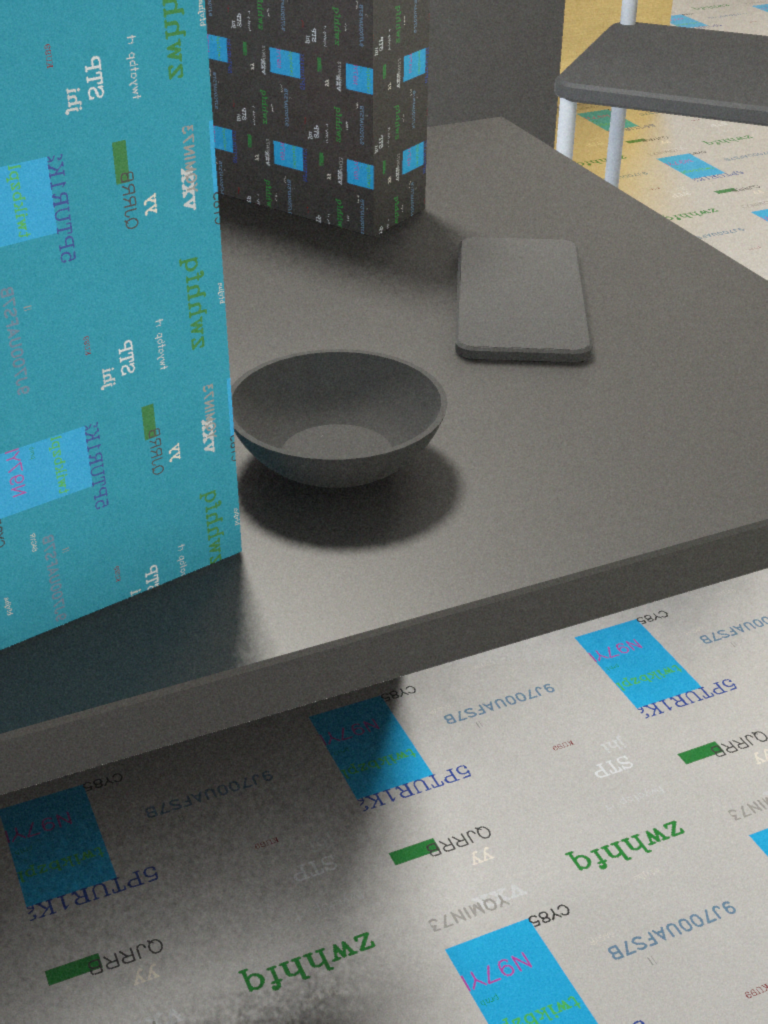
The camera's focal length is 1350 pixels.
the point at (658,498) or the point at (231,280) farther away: The point at (231,280).
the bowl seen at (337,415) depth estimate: 68.3 centimetres.
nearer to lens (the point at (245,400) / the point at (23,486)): The point at (23,486).
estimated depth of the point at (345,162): 87.3 centimetres.
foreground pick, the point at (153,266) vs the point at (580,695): The point at (153,266).
